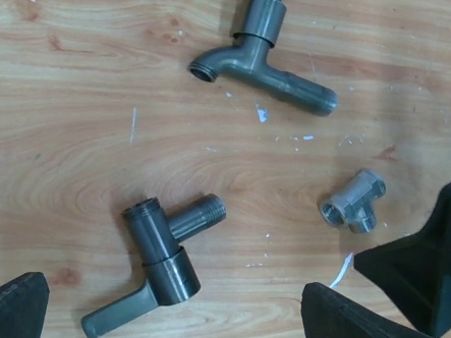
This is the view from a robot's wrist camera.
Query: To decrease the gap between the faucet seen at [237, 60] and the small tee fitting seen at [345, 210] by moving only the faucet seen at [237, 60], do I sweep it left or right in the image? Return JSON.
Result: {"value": "right"}
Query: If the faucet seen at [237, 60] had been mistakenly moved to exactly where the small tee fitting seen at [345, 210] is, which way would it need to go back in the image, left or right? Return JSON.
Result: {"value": "left"}
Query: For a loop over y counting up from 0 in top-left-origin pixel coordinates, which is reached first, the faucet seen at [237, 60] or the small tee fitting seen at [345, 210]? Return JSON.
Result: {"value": "the faucet"}
